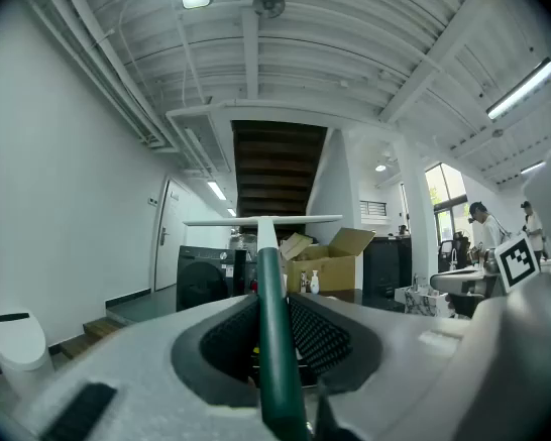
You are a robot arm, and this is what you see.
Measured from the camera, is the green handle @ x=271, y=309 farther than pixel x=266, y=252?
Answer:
No.
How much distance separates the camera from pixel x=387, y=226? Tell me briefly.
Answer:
585 cm from the camera.
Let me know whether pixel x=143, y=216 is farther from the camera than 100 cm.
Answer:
Yes.
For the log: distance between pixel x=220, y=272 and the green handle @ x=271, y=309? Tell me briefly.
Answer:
~132 cm
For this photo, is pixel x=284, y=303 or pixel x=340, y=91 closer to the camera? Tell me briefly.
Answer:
pixel x=284, y=303
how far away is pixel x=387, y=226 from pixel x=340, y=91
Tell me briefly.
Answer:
Roughly 634 cm.
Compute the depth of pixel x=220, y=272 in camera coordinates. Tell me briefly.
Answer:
125 cm, roughly.
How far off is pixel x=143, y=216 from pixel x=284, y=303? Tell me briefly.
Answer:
Estimated: 260 cm.
